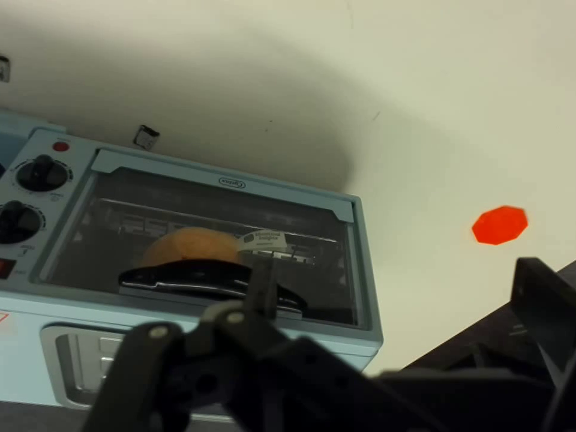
| required jaw opening for the red octagonal sticker | 6.3 centimeters. |
